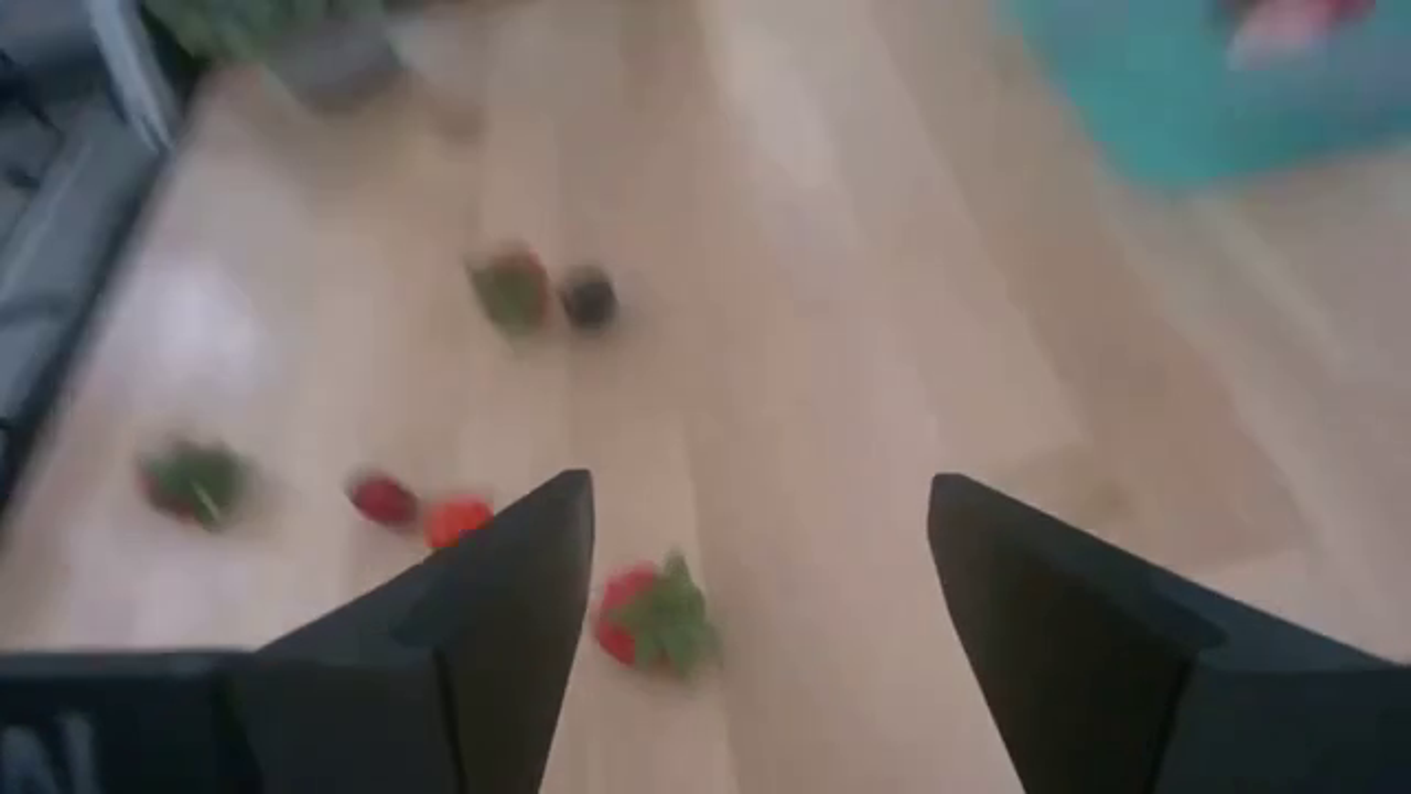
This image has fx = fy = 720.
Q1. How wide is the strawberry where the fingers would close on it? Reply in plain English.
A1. The real width of the strawberry is roughly 3.6 centimeters.

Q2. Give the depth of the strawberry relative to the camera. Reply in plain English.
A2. As far as I can tell, the strawberry is 21.7 centimeters from the camera.

